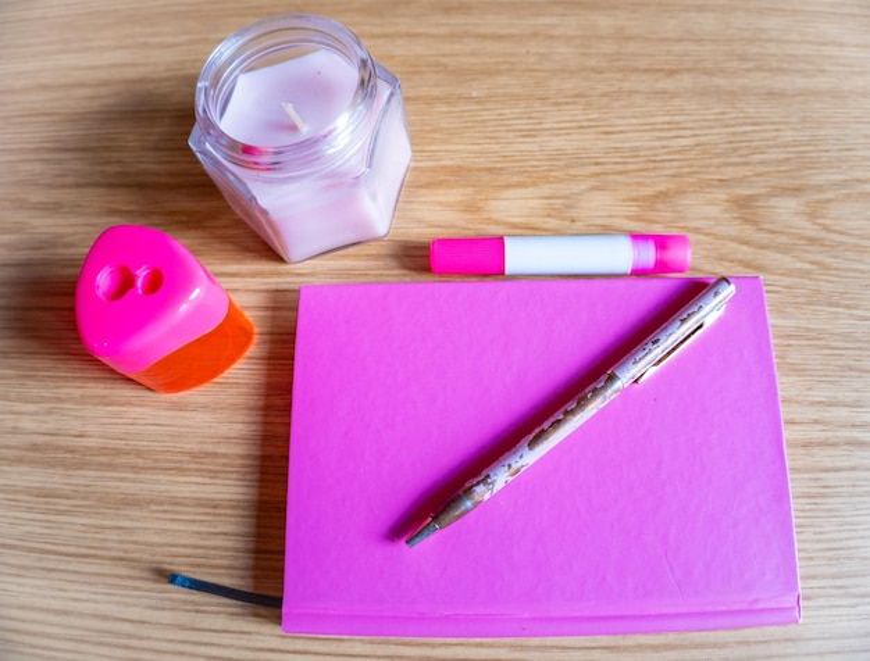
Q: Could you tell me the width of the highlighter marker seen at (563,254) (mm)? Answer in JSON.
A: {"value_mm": 11}
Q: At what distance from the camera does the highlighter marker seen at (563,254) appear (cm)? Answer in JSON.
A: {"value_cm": 33.7}
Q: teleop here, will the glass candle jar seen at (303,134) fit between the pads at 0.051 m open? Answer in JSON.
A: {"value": false}
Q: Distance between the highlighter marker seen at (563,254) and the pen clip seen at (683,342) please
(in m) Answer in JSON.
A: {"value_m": 0.046}
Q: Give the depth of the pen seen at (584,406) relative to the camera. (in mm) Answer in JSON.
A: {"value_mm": 319}
